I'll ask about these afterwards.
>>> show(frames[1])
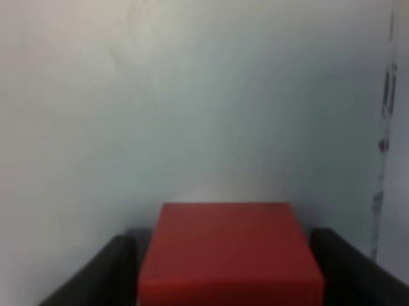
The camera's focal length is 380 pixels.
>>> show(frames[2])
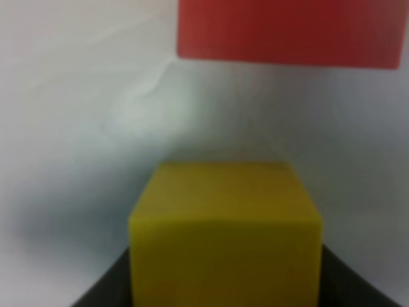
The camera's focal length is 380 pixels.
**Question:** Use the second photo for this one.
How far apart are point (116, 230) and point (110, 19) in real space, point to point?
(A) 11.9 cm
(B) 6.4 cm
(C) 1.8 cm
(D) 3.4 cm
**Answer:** (B)

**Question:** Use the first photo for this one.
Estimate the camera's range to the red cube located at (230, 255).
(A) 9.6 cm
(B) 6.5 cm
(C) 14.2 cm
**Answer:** (A)

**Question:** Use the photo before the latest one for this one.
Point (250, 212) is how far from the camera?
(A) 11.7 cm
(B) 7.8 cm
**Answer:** (A)

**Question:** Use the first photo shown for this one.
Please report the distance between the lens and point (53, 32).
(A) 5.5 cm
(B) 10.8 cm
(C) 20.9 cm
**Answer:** (B)

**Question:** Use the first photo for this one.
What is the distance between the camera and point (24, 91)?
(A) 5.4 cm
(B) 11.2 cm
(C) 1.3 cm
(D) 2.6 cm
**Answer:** (B)

